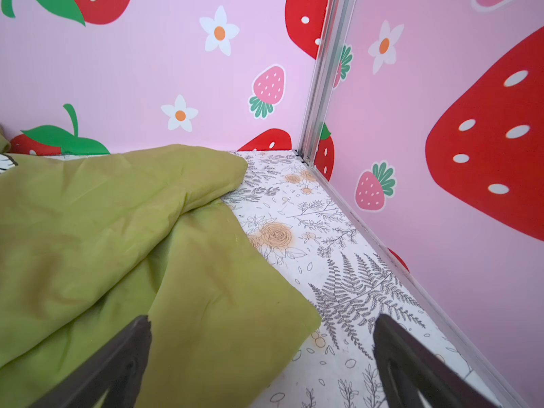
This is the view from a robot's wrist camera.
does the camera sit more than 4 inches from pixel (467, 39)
Yes.

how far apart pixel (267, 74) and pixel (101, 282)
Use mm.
403 millimeters.

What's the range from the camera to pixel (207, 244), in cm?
23.0 centimeters.

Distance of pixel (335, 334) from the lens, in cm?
21.2 centimeters.

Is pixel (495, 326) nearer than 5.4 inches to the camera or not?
No.

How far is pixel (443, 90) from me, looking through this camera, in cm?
27.4 centimeters.

